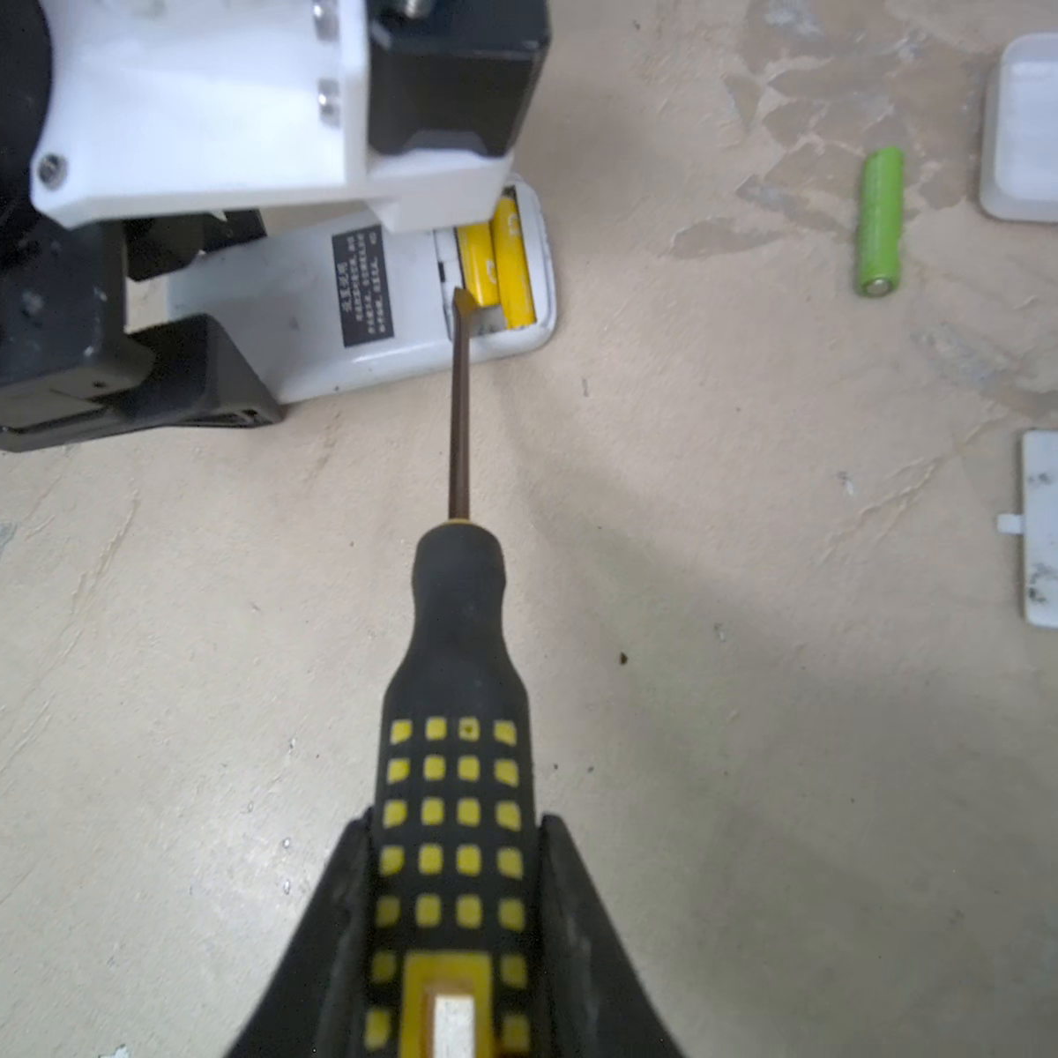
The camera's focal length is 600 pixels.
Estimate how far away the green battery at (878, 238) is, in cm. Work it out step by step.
Physical span ≈ 4.5 cm
Endpoints: (877, 297), (882, 148)
Span in the image = √((882 − 877)² + (297 − 148)²) = 149 px
Depth = focal length × physical span / span in the image = 600 × 4.5 / 149 = 18.1 cm
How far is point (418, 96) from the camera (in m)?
0.102
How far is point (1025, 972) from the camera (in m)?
0.133
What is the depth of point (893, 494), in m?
0.164
